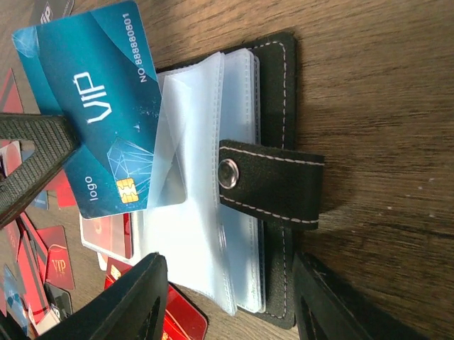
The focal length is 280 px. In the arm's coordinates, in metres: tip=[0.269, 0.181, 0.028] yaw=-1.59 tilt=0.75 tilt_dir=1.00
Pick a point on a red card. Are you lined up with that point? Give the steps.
Red card: at (59, 273)
Going straight down, the gripper lands at: (236, 266)
Offset right in the picture ≈ -0.205 m
Offset up in the picture ≈ -0.067 m
Picture right, in the arm's axes = (cos(yaw), sin(yaw)) = (cos(-1.59), sin(-1.59)) = (-0.019, -1.000)
Picture up, in the arm's axes = (-sin(yaw), cos(yaw)) = (1.000, -0.019)
Move = offset right × picture right + offset up × picture up = -0.205 × (-0.019, -1.000) + (-0.067) × (1.000, -0.019) = (-0.063, 0.206) m
New position = tip + move = (0.269, 0.181) + (-0.063, 0.206) = (0.206, 0.387) m
Distance to move = √((-0.063)² + 0.206²) = 0.215 m
Lined up (within 0.02 m)? 0.215 ≥ 0.02, so no
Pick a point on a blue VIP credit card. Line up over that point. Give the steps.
Blue VIP credit card: at (87, 61)
Going straight down, the gripper lands at: (236, 266)
Offset right in the picture ≈ -0.058 m
Offset up in the picture ≈ 0.077 m
Picture right, in the arm's axes = (cos(yaw), sin(yaw)) = (cos(-1.59), sin(-1.59)) = (-0.019, -1.000)
Picture up, in the arm's axes = (-sin(yaw), cos(yaw)) = (1.000, -0.019)
Move = offset right × picture right + offset up × picture up = -0.058 × (-0.019, -1.000) + 0.077 × (1.000, -0.019) = (0.078, 0.057) m
New position = tip + move = (0.269, 0.181) + (0.078, 0.057) = (0.347, 0.238) m
Distance to move = √(0.078² + 0.057²) = 0.097 m
Lined up already (within 0.02 m)? 0.097 ≥ 0.02, so no
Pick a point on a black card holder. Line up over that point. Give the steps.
Black card holder: at (274, 49)
Going straight down, the gripper lands at: (236, 266)
Offset right in the picture ≈ 0.011 m
Offset up in the picture ≈ 0.074 m
Picture right, in the arm's axes = (cos(yaw), sin(yaw)) = (cos(-1.59), sin(-1.59)) = (-0.019, -1.000)
Picture up, in the arm's axes = (-sin(yaw), cos(yaw)) = (1.000, -0.019)
Move = offset right × picture right + offset up × picture up = 0.011 × (-0.019, -1.000) + 0.074 × (1.000, -0.019) = (0.074, -0.012) m
New position = tip + move = (0.269, 0.181) + (0.074, -0.012) = (0.343, 0.169) m
Distance to move = √(0.074² + (-0.012)²) = 0.075 m
Lined up already (within 0.02 m)? 0.075 ≥ 0.02, so no
